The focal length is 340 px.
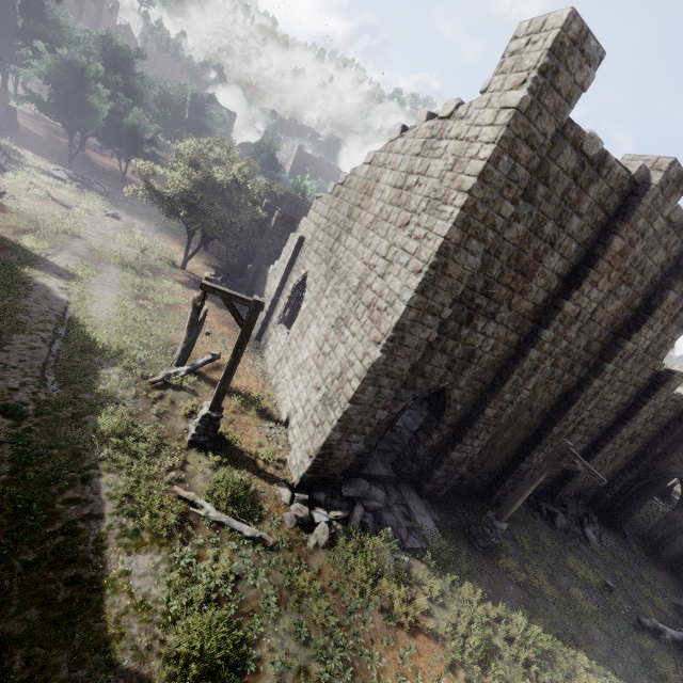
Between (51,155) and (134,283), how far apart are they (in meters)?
26.8

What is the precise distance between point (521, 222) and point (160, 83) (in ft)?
204

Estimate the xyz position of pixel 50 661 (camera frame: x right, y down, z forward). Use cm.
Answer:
(-431, 473, 506)

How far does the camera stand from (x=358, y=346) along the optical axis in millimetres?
9359

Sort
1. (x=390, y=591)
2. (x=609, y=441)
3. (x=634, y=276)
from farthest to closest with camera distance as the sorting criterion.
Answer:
(x=609, y=441) → (x=634, y=276) → (x=390, y=591)

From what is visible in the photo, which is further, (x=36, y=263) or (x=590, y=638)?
(x=36, y=263)

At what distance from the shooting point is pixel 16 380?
911 centimetres

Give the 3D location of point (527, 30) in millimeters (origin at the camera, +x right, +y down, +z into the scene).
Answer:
(3683, -6152, 6754)

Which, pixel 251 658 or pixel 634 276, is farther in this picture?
pixel 634 276

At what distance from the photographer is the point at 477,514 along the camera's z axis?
44.9 feet

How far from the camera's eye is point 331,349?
11.2 meters

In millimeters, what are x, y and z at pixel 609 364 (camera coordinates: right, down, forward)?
(9640, 824, 12266)

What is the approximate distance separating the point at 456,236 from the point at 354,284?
4096 millimetres

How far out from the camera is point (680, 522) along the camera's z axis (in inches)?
728

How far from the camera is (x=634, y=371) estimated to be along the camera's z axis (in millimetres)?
14023

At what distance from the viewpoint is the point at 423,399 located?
19.8m

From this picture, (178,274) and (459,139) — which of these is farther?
(178,274)

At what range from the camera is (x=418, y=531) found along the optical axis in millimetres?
10797

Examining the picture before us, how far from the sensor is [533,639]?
8789 mm

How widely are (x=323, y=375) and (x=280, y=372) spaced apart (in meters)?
3.96

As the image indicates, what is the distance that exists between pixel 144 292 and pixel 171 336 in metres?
4.04

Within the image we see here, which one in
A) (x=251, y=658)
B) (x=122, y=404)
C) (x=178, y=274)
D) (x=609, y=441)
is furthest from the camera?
(x=178, y=274)

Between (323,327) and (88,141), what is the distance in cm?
5407
